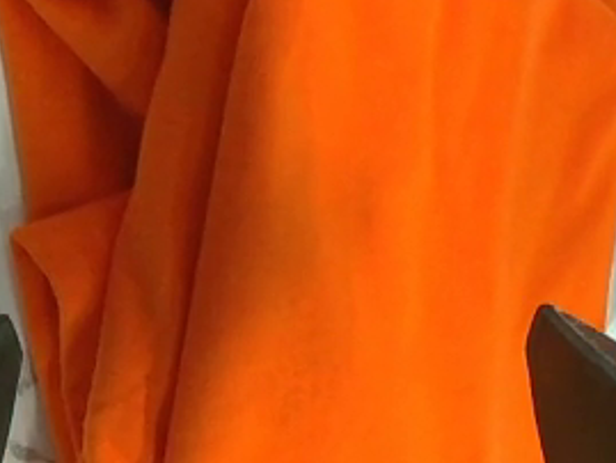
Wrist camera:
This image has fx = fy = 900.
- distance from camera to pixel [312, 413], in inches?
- 7.0 in.
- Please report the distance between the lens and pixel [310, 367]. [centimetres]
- 17.3 cm.
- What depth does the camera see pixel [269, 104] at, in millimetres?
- 147 mm.
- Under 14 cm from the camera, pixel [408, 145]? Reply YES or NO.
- NO.
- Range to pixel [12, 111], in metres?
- 0.162 m.
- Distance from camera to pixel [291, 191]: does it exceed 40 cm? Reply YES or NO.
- NO.
